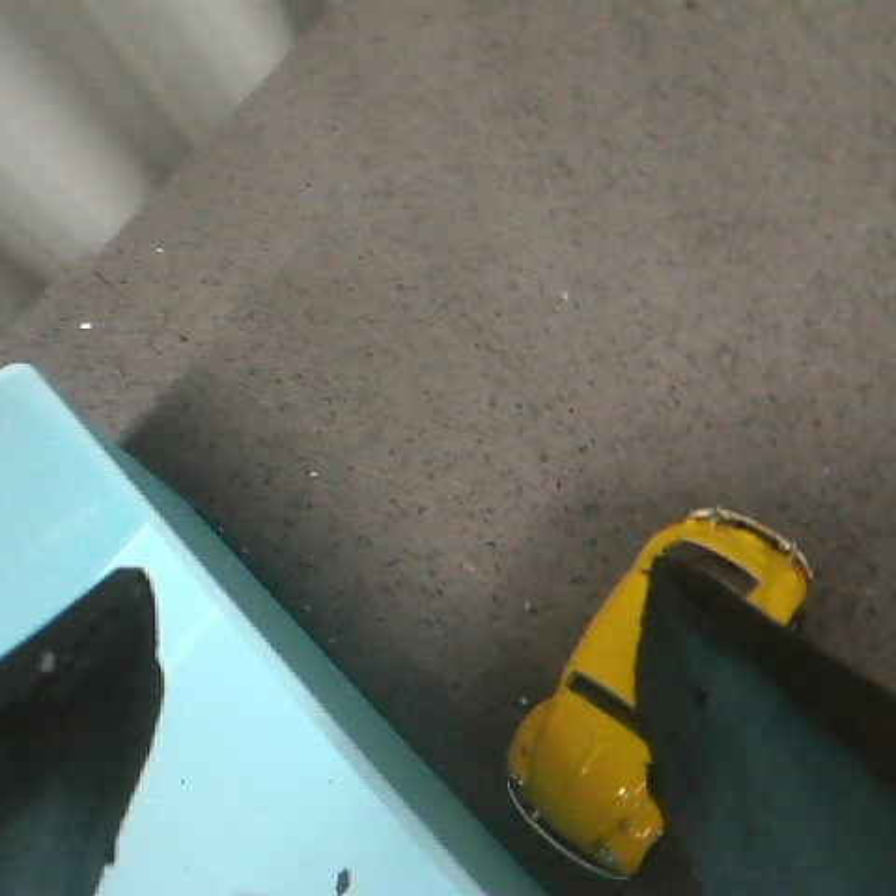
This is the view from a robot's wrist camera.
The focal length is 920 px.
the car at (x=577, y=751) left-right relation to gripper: right
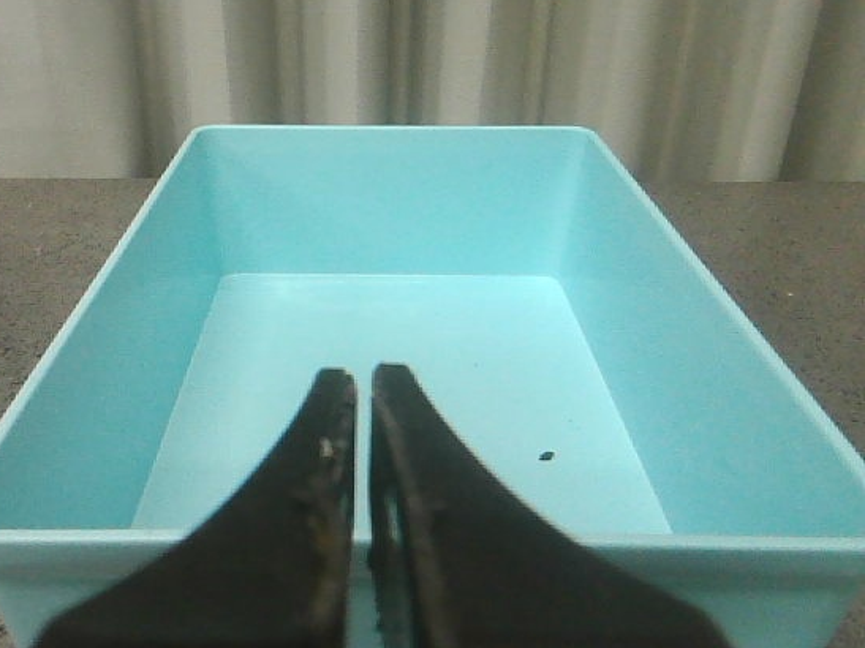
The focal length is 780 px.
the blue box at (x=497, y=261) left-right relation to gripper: right
